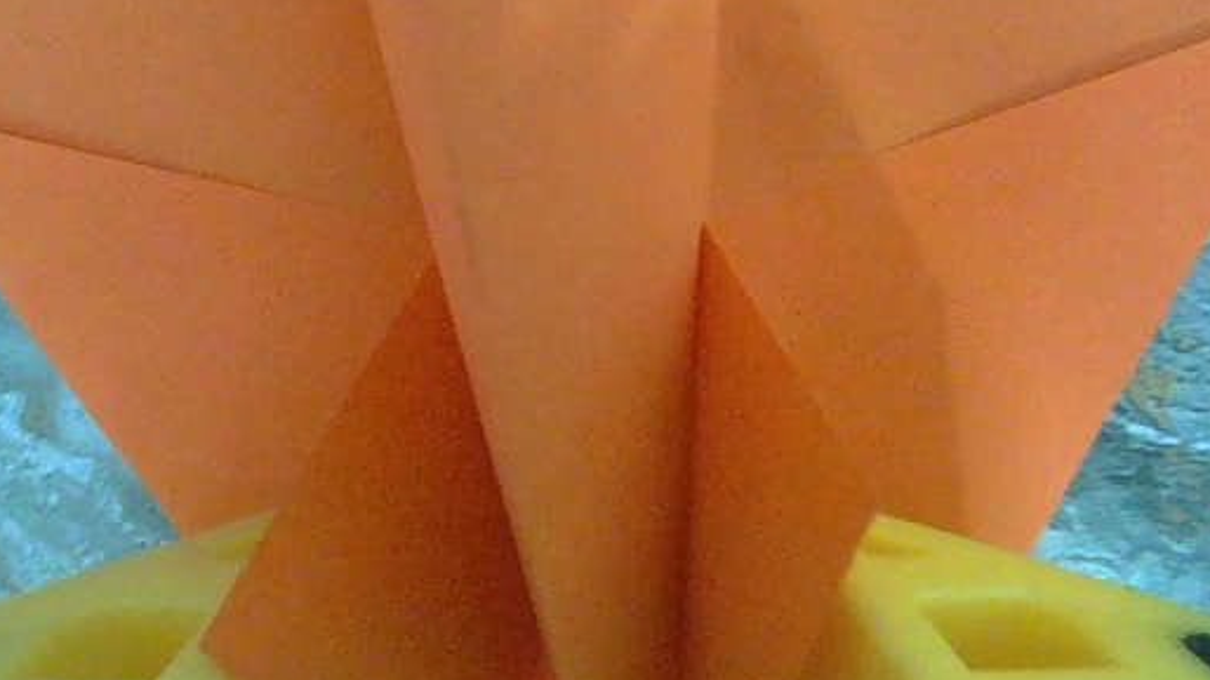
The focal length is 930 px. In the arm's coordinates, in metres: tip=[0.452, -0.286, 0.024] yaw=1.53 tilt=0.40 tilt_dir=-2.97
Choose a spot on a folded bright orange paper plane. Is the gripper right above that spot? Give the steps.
Folded bright orange paper plane: pixel (559, 109)
Spot straight below the gripper: (561, 551)
Offset right in the picture ≈ 0.001 m
Offset up in the picture ≈ 0.044 m
Picture right, in the arm's axes = (cos(yaw), sin(yaw)) = (cos(1.53), sin(1.53)) = (0.041, 0.999)
Picture up, in the arm's axes = (-sin(yaw), cos(yaw)) = (-0.999, 0.041)
Move = offset right * picture right + offset up * picture up = 0.001 * (0.041, 0.999) + 0.044 * (-0.999, 0.041) = (-0.044, 0.003) m
New position = tip + move = (0.452, -0.286) + (-0.044, 0.003) = (0.408, -0.283) m
Length of the move = sqrt((-0.044)^2 + 0.003^2) = 0.044 m
Lined up (within 0.02 m)? 0.044 >= 0.02, so no
